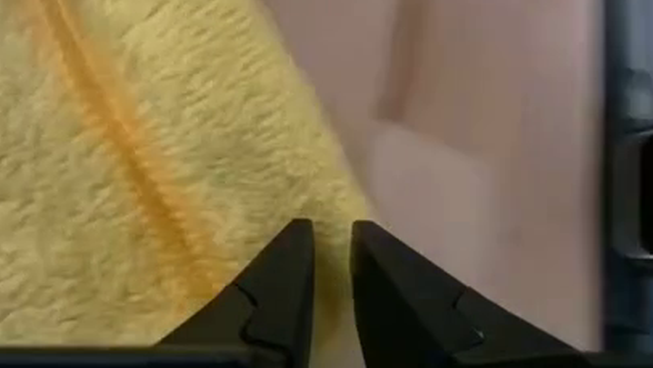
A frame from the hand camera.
<question>Depth to the point at (234, 294), please. [inches] Round it. Return JSON.</question>
<answer>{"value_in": 3}</answer>
<question>Depth to the point at (243, 127), please. [inches] Round it. Return JSON.</question>
<answer>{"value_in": 5}</answer>
<question>Depth to the point at (187, 156), please. [inches] Round it. Return JSON.</question>
<answer>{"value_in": 5}</answer>
